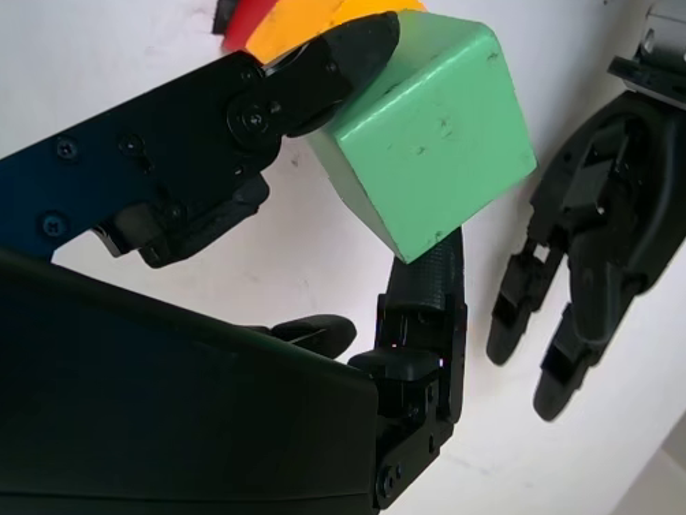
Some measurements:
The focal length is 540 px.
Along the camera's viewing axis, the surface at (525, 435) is 57.2 centimeters out.
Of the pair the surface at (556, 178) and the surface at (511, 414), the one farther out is the surface at (511, 414).
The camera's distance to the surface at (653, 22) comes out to 27.2 centimeters.
